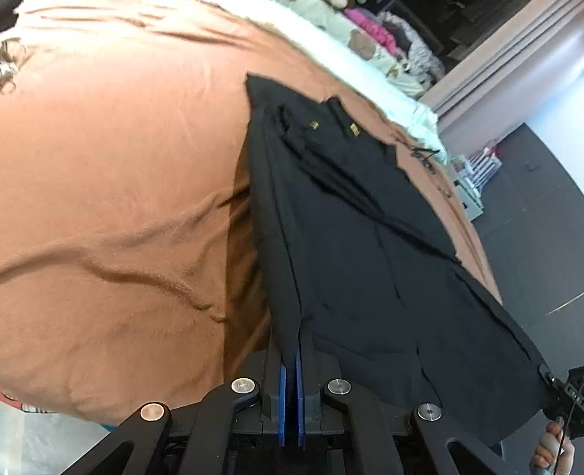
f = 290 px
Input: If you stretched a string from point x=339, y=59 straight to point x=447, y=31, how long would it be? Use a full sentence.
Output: The distance from point x=339, y=59 to point x=447, y=31 is 139.4 cm.
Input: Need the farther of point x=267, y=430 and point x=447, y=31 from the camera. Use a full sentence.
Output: Of point x=267, y=430 and point x=447, y=31, the more distant from the viewpoint is point x=447, y=31.
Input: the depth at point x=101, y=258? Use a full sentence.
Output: The z-distance from the camera to point x=101, y=258 is 18.3 cm.
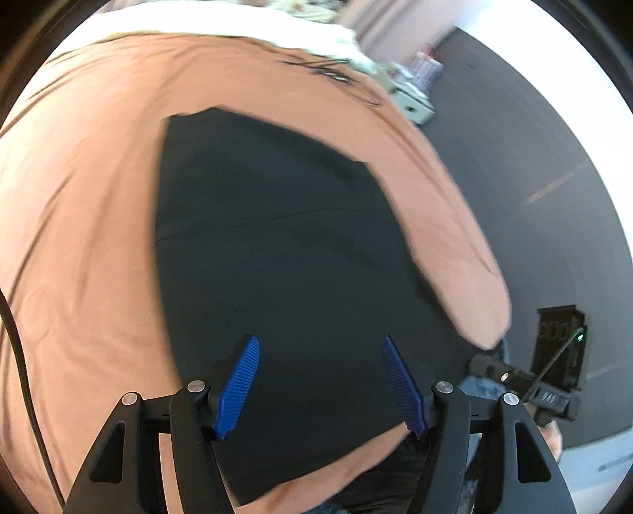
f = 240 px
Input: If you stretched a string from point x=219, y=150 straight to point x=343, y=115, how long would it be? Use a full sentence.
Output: The distance from point x=219, y=150 to point x=343, y=115 is 33.6 cm.
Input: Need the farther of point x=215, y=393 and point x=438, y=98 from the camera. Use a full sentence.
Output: Of point x=215, y=393 and point x=438, y=98, the more distant from the viewpoint is point x=438, y=98.
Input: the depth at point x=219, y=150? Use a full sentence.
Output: The z-distance from the camera to point x=219, y=150 is 26.5 cm.
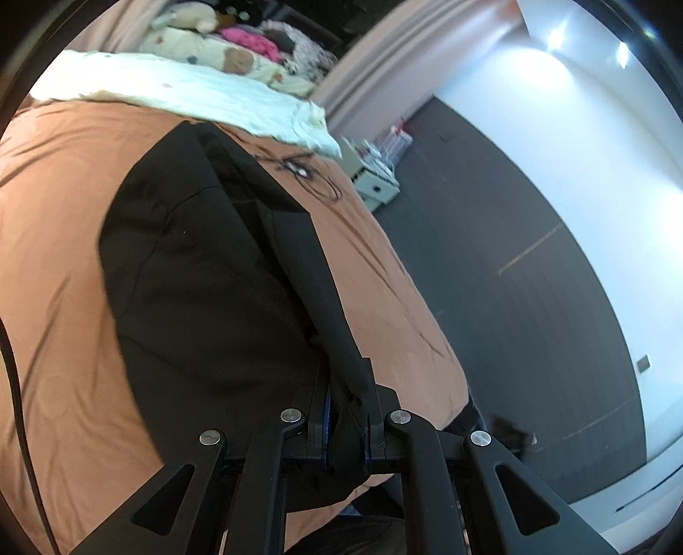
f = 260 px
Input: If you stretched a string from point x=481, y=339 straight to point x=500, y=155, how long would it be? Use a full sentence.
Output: The distance from point x=481, y=339 to point x=500, y=155 is 114.4 cm.
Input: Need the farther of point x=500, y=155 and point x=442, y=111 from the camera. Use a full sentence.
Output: Of point x=500, y=155 and point x=442, y=111, the more distant from the viewpoint is point x=442, y=111.
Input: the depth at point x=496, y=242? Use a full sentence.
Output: The z-distance from the camera to point x=496, y=242 is 131.2 cm.
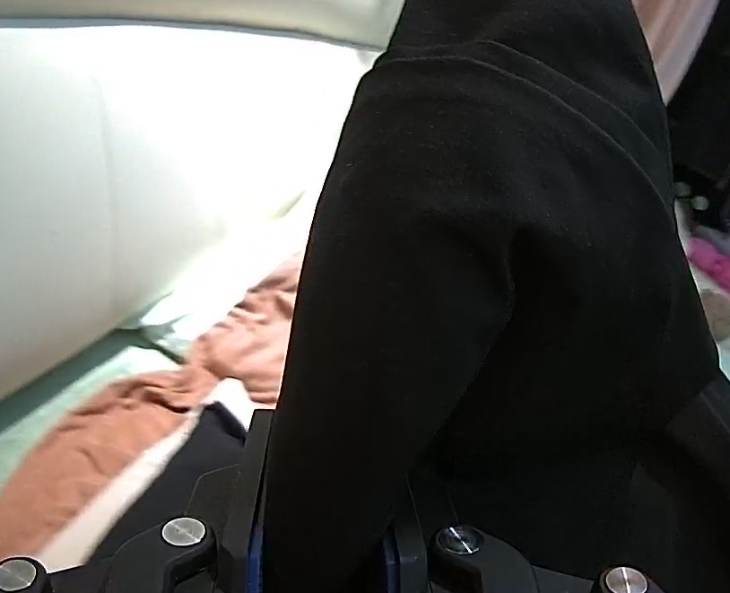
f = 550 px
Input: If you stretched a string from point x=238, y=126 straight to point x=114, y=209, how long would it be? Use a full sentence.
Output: The distance from point x=238, y=126 to point x=114, y=209 is 26.4 cm.
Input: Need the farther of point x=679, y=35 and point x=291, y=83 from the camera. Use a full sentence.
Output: Of point x=679, y=35 and point x=291, y=83, the more distant from the viewpoint is point x=679, y=35.
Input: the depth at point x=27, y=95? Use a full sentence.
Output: The z-distance from the camera to point x=27, y=95 is 36.2 cm.
